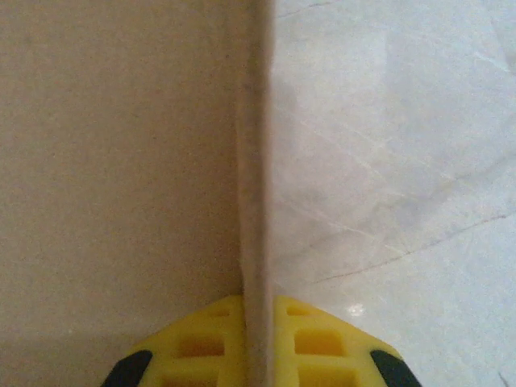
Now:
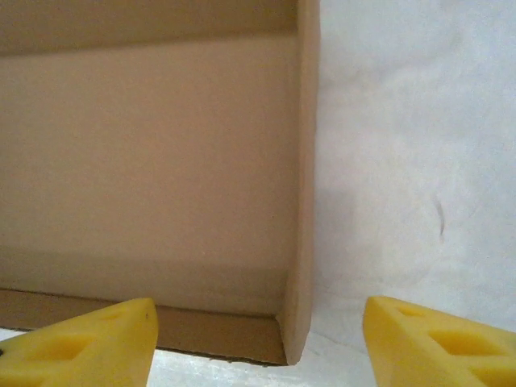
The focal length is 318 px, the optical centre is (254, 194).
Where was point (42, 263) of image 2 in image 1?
out of view
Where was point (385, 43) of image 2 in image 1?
[418, 151]
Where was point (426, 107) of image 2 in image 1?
[487, 252]
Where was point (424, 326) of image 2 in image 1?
on the gripper
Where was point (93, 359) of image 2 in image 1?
on the gripper
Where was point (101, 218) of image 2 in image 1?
out of view
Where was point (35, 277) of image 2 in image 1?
out of view
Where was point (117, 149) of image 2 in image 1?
out of view
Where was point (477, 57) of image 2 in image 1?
out of view
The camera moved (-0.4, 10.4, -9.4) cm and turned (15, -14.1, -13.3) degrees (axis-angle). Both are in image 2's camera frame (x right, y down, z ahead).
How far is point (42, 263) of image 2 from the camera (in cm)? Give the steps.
In image 1: out of view, so can't triangulate
Depth by eye: about 20.7 cm
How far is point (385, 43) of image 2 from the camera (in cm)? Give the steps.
In image 1: (418, 151)
Lens distortion: small
Corrected for the turn = (418, 151) rotated by (-15, 14.1, 13.3) degrees = (534, 292)
Shift in y = 292 - 43 = 249 px
Pixels from centre = 292 - 194 = 98 px
Depth = (focal length * move down - pixels from centre * move ahead) / shift = (318 * 10.4 - 98 * (-9.4)) / 249 = (3307.2 - (-921.2)) / 249 = 4228.4 / 249 = 17.0 cm
